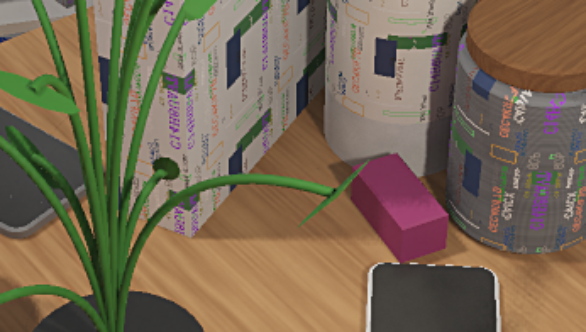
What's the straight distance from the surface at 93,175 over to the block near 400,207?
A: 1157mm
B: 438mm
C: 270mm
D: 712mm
C
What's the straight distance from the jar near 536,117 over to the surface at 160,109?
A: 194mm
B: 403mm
A
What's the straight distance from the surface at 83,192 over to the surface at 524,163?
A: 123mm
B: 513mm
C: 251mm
C
